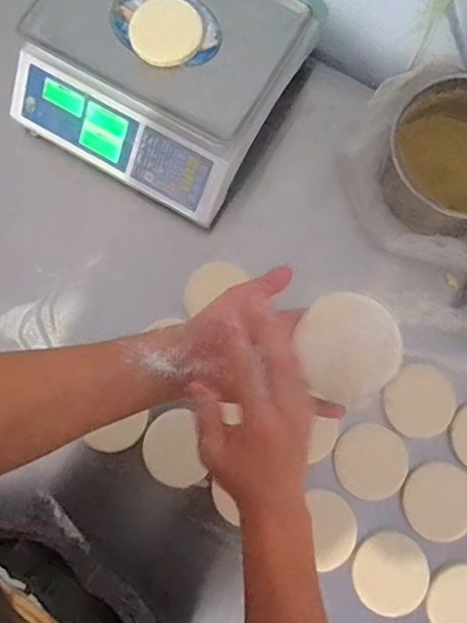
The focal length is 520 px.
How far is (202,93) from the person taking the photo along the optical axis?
67.5cm

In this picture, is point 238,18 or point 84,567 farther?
point 238,18

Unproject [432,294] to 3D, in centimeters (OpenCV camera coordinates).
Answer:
(27.8, -2.4, 72.0)

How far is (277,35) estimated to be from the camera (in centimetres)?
66.8

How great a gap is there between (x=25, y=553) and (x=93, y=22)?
0.642 metres

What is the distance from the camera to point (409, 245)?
70.4 cm

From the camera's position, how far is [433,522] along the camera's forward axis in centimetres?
67.5

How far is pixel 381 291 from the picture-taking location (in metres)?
0.735

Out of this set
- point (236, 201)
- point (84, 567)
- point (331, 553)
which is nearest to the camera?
point (84, 567)

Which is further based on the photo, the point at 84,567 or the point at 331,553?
the point at 331,553

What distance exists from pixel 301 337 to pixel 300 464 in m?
0.111

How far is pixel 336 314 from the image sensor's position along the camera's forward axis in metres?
0.470

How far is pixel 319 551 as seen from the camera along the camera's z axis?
26.11 inches

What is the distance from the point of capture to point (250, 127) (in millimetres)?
689

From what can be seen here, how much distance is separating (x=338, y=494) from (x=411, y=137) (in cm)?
52.6

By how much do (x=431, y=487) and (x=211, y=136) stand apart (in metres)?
0.543

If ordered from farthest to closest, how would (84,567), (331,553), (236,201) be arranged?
(236,201) > (331,553) > (84,567)

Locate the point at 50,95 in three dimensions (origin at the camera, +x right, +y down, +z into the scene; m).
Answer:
(-0.257, -0.305, 0.738)

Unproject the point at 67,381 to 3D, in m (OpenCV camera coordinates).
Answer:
(-0.132, 0.056, 0.423)

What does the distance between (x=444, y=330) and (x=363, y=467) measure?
221 millimetres

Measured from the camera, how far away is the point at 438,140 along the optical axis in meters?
0.752

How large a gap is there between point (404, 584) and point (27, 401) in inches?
21.17
